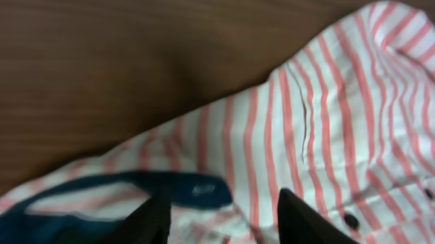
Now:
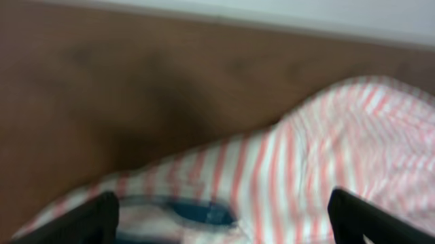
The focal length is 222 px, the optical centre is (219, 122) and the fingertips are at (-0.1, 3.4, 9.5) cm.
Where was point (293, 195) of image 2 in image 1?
[295, 157]
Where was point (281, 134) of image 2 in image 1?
[275, 84]
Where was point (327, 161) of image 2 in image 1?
[333, 113]
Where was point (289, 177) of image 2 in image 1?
[288, 135]
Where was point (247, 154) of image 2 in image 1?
[235, 111]
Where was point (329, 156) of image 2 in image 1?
[334, 107]
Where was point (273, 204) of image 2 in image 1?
[271, 169]
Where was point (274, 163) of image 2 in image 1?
[269, 120]
